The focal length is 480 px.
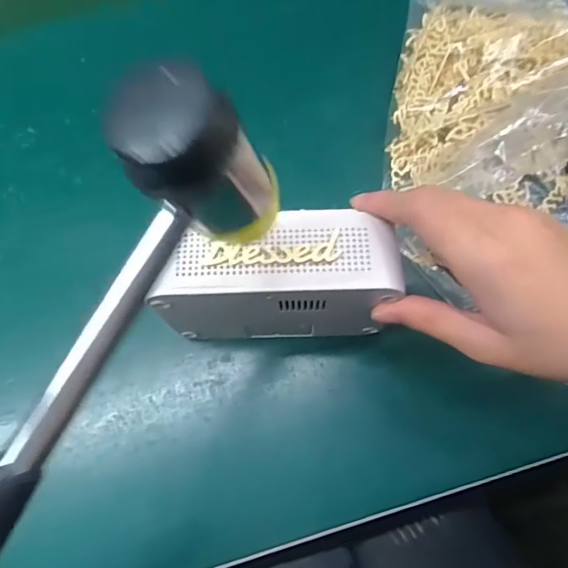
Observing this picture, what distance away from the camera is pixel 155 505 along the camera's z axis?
289mm

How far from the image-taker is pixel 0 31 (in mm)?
424

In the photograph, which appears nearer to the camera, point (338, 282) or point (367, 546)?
point (338, 282)

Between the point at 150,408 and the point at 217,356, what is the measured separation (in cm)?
5.2

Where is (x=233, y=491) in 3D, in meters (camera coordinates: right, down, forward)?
(-0.030, 0.122, 0.292)

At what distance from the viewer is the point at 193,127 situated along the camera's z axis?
116mm

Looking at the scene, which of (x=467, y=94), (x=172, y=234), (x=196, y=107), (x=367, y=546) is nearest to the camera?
(x=196, y=107)

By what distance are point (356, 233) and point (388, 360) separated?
0.11m

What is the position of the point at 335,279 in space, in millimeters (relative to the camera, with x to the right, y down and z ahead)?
(24, -2, 226)

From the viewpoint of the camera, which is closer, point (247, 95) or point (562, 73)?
point (562, 73)

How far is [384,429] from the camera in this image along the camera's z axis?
308 mm

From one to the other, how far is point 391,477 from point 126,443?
6.42 inches

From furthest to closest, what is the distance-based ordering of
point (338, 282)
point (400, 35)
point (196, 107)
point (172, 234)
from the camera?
1. point (400, 35)
2. point (338, 282)
3. point (172, 234)
4. point (196, 107)

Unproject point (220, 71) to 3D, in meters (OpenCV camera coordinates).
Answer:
(-0.052, -0.174, 0.383)

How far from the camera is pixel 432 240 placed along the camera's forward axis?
0.21 metres

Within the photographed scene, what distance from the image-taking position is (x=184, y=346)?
317 millimetres

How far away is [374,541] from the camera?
0.43m

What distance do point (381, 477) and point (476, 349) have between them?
0.402 ft

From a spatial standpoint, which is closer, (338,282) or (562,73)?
(338,282)

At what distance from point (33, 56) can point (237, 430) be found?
13.97 inches

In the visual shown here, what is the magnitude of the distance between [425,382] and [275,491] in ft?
0.37

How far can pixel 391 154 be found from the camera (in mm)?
346

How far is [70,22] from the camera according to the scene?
428mm
